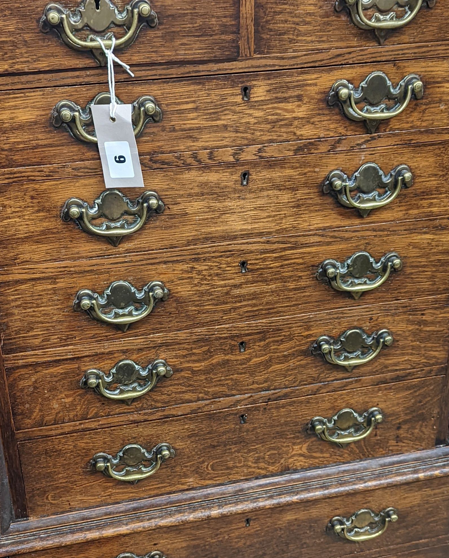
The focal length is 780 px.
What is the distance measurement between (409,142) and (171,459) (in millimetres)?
554

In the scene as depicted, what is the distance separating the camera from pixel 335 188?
3.35 ft

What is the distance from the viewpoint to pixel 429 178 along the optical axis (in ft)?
3.47

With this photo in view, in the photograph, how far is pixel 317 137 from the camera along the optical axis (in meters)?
1.00

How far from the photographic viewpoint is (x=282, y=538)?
3.99 feet

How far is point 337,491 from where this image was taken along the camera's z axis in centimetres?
119

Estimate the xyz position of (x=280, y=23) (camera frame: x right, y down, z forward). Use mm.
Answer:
(65, -292, 932)

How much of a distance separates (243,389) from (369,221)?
0.29 metres

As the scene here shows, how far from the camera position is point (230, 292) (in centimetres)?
105

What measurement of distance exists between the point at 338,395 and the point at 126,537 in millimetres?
381

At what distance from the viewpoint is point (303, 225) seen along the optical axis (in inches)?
41.1

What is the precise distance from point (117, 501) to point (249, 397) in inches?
9.9

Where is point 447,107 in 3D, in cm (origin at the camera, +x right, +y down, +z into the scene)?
(28, -22, 102)

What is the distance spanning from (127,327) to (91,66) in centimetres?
33

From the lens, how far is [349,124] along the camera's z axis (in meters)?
1.00

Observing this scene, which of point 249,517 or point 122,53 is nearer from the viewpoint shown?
point 122,53

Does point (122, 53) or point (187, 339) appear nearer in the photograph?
point (122, 53)

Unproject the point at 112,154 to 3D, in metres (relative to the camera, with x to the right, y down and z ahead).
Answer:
(-0.13, -0.14, 0.92)

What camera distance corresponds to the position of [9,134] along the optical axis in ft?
2.97

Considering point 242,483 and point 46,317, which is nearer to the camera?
point 46,317

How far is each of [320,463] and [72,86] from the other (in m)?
0.68
